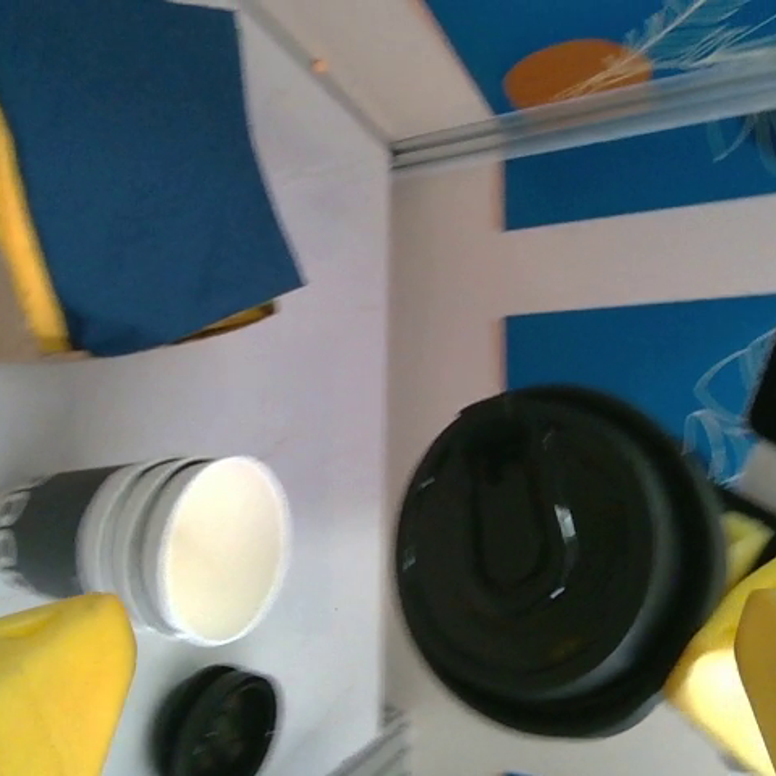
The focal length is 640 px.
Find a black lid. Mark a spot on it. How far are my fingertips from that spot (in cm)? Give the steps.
Where the fingertips would meet: at (433, 623), depth ≈ 9.4 cm
Black lid: at (560, 542), depth ≈ 14.8 cm
Ahead = object depth − fingertip depth = 14.8 − 9.4 = 5.4 cm
Right of the fingertips ≈ 3.0 cm
Down from the fingertips ≈ 0.1 cm
Distance = √(ahead² + right² + down²) = √(5.4² + 3.0² + 0.1²) = 6.2 cm
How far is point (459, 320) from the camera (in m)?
0.831
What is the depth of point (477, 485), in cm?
16.3
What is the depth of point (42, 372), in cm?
37.4
